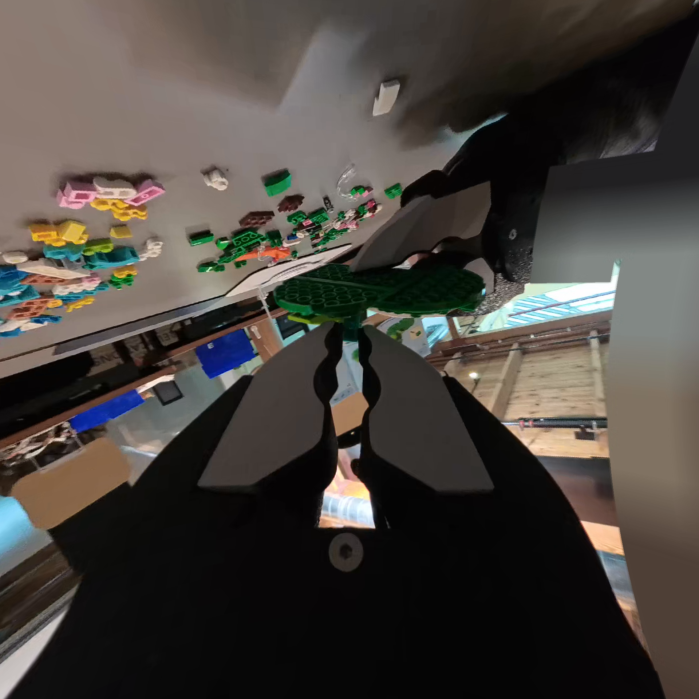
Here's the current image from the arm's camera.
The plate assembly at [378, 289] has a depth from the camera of 5.3 in.
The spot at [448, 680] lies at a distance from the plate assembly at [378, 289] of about 4.7 in.
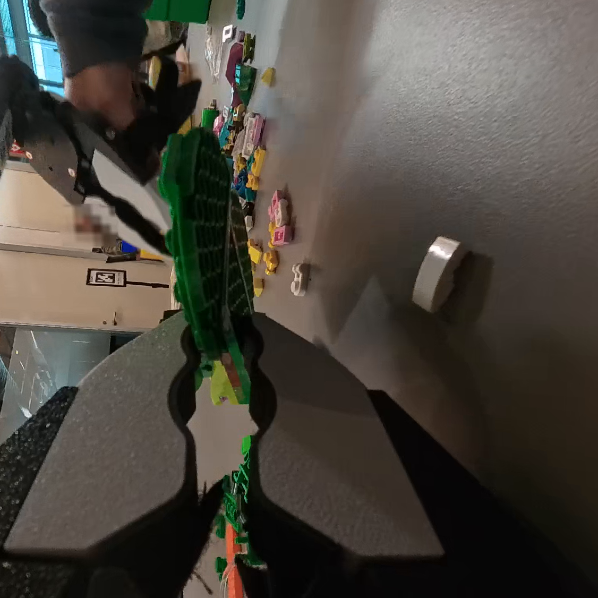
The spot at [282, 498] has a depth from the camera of 2.7 in.
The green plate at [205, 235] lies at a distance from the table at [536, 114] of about 2.8 in.
